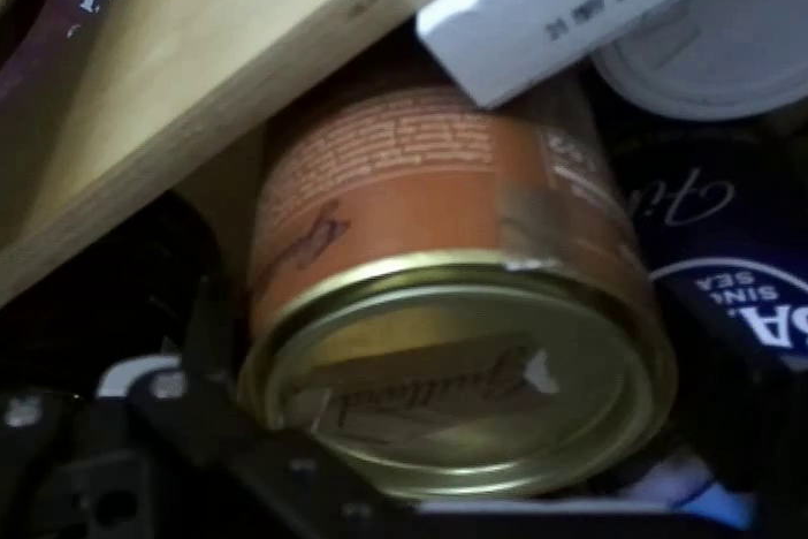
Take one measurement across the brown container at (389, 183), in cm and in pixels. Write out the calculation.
True size ≈ 6.8 cm
Edge pixels: (249, 258), (651, 289)
Size in pixels = √((651 - 249)² + (289 - 258)²) = 403 px
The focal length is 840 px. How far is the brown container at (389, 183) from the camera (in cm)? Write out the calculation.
Depth = focal length · true size / size in pixels = 840 · 6.8 / 403 = 14.2 cm
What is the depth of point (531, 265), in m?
0.129
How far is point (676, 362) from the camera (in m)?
0.146
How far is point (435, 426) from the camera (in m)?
0.162
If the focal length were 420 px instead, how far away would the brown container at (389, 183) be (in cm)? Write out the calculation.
Depth = focal length · true size / size in pixels = 420 · 6.8 / 403 = 7.1 cm
